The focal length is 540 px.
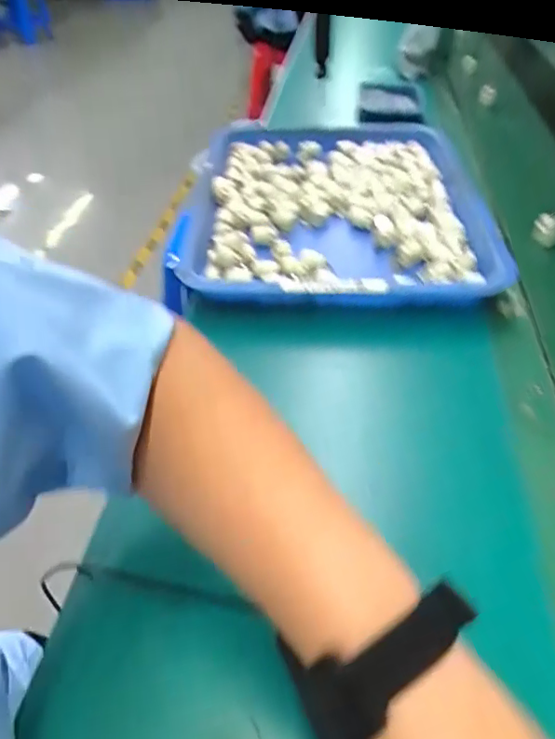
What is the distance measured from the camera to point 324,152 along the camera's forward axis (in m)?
0.80

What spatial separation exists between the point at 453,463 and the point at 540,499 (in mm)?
72

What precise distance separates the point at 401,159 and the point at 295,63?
0.62 metres

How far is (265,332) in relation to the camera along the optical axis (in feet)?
1.77

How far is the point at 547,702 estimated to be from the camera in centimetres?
31.2

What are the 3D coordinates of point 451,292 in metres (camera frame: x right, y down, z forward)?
(0.166, -0.074, 0.519)

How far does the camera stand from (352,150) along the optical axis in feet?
2.62

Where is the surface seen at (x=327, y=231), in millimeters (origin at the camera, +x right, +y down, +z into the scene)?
(61, -170, 667)

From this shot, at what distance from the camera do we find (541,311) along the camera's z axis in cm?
56.5

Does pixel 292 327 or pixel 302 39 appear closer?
pixel 292 327

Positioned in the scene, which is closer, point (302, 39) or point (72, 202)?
point (302, 39)

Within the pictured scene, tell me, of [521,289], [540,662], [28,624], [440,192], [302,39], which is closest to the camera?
[540,662]

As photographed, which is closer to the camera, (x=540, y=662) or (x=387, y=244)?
(x=540, y=662)

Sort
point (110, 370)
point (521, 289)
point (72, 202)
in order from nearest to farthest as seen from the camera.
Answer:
point (110, 370) → point (521, 289) → point (72, 202)

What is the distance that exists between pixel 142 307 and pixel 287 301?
256mm

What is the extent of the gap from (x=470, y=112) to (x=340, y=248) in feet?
1.85

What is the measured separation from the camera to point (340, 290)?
53.2 cm

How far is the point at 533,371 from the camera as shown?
48.2 cm

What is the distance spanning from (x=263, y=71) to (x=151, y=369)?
185.7 centimetres

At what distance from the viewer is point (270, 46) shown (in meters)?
1.73

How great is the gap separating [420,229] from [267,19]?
1.91 meters

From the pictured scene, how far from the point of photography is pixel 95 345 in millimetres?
247

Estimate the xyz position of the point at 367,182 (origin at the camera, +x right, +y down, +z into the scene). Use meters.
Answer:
(0.119, -0.247, 0.716)
